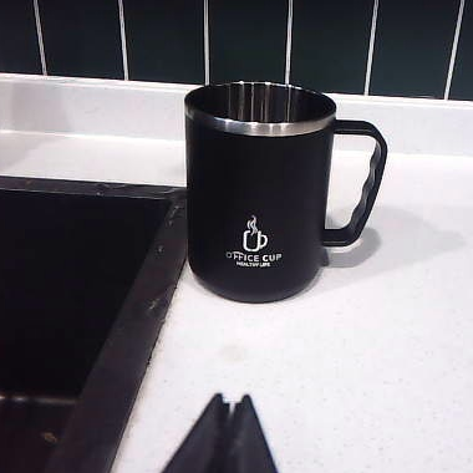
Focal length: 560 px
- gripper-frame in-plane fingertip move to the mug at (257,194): Left 1.2 cm, down 6.9 cm.
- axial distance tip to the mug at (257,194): 18.6 cm.
